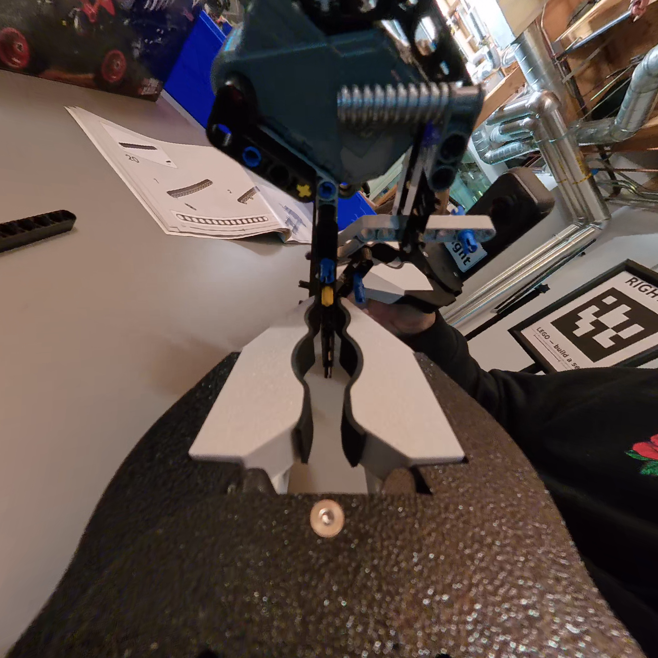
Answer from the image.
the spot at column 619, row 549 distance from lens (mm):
210
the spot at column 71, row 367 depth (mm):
114
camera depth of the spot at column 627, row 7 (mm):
2187
